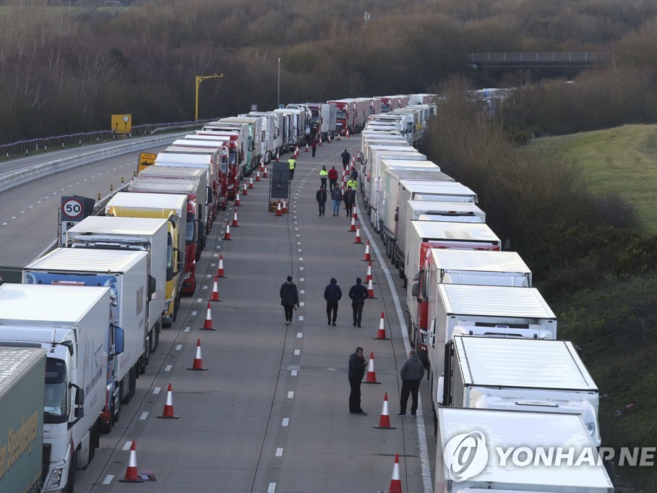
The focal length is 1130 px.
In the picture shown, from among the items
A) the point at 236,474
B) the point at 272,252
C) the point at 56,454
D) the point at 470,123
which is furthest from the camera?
the point at 470,123

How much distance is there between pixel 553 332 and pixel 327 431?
426 cm

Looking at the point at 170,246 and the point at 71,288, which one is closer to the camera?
the point at 71,288

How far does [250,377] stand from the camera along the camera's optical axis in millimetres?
21964

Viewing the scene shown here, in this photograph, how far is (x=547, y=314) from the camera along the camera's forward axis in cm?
1681

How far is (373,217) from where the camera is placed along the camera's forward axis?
44177mm

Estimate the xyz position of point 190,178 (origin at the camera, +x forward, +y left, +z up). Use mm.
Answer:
(33904, 4137, 2025)

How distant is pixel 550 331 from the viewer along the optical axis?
54.2 ft

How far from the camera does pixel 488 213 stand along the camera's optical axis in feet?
134

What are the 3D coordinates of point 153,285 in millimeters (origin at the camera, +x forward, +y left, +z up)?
(21116, 3264, -722)

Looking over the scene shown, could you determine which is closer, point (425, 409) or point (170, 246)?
point (425, 409)

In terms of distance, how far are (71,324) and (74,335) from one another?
0.14m

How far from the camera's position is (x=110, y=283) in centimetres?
1751

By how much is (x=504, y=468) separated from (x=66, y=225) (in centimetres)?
2336

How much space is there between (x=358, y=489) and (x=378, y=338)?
1028 centimetres

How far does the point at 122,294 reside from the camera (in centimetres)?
1751

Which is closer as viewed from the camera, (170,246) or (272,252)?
(170,246)

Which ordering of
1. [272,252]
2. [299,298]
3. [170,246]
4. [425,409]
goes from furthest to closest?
1. [272,252]
2. [299,298]
3. [170,246]
4. [425,409]

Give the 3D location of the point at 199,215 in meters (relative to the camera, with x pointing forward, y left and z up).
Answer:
(32.56, 3.70, 0.90)

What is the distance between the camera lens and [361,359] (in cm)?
1909

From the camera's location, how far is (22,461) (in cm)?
1180

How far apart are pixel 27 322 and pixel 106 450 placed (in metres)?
3.63

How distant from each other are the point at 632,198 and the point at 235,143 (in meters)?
18.1
